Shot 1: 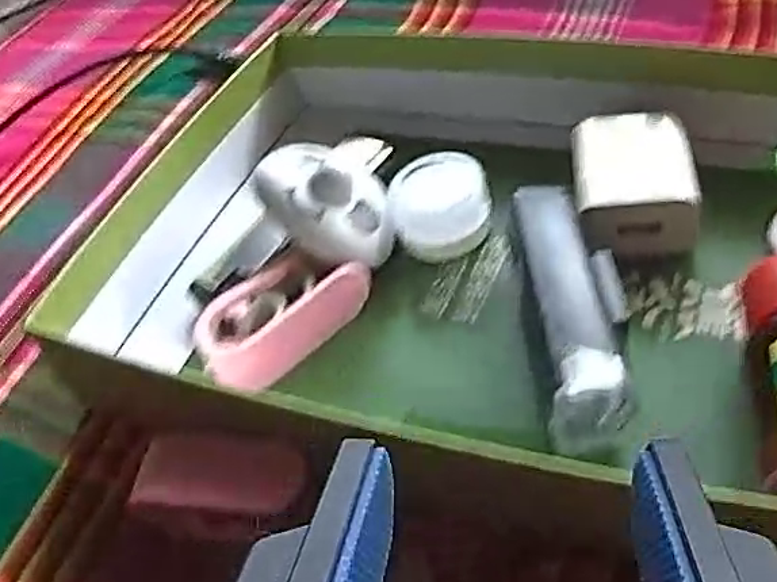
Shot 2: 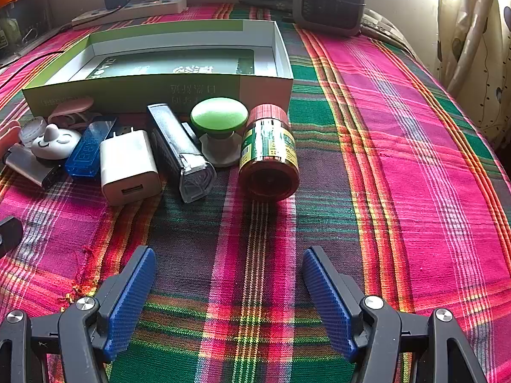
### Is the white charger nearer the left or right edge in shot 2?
left

